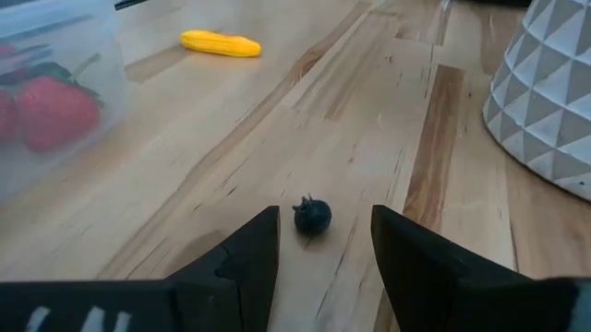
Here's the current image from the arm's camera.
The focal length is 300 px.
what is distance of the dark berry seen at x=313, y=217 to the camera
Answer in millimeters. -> approximately 116 millimeters
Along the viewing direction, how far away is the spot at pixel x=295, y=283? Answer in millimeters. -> approximately 106 millimeters
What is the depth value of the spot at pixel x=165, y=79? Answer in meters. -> approximately 0.207 meters
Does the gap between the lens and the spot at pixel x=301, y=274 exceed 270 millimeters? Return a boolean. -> false
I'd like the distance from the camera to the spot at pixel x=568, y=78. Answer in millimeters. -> approximately 124 millimeters
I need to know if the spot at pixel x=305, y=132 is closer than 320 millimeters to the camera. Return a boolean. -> true
